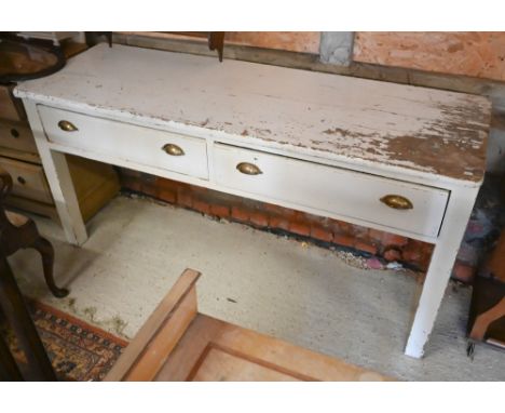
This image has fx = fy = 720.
Question: The console table at (x=271, y=142) and the surface at (x=477, y=335): distance?
Answer: 1.12m

Question: The surface at (x=168, y=226) and the surface at (x=342, y=43): distance?
Answer: 1.23m

Question: Is the console table at (x=271, y=142) or is the surface at (x=342, y=43) the farther one from the camera?
Answer: The surface at (x=342, y=43)

Question: What's nearer the camera in this picture, the surface at (x=168, y=226) or the surface at (x=477, y=335)?
Answer: The surface at (x=477, y=335)

Question: Distance of the surface at (x=264, y=84) from the lens?
Answer: 2.82m

